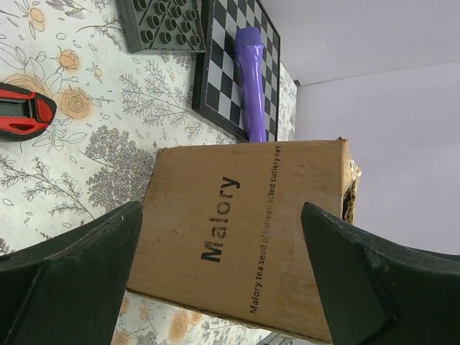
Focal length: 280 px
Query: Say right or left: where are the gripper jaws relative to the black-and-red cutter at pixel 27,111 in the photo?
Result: right
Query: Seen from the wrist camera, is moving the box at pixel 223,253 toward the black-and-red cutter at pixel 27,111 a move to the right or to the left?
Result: left
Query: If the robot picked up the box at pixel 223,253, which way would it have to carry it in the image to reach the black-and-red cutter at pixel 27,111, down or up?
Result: up
